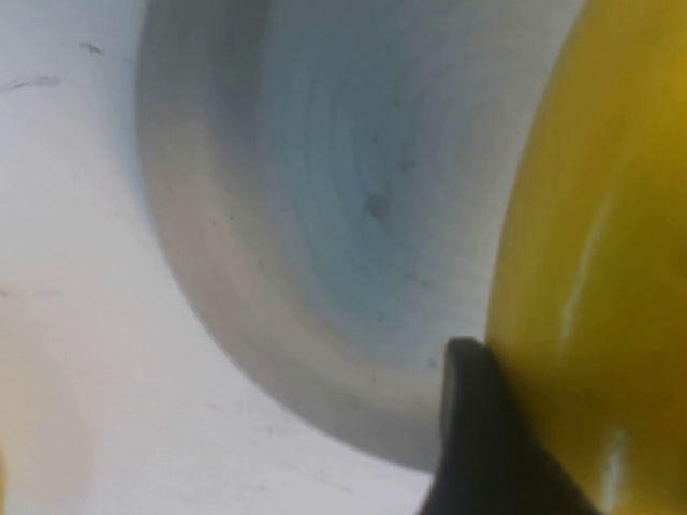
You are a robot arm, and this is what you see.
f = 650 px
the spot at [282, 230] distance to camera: 204 millimeters
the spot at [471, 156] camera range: 188 millimeters
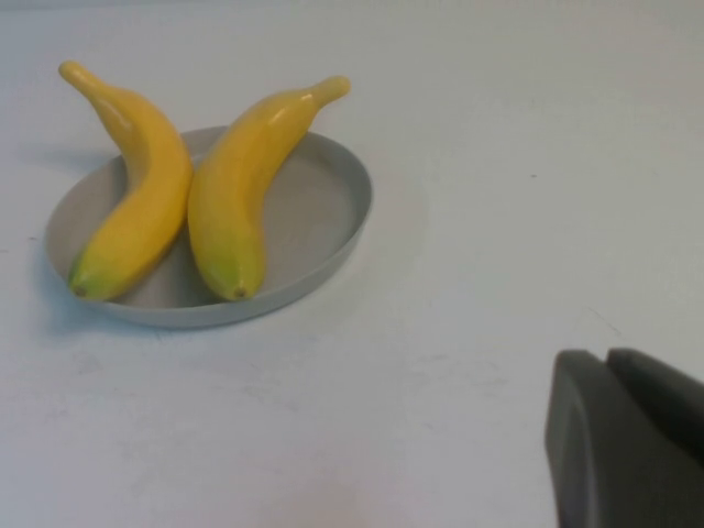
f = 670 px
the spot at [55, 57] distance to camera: 669 millimeters
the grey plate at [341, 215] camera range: 429 millimeters
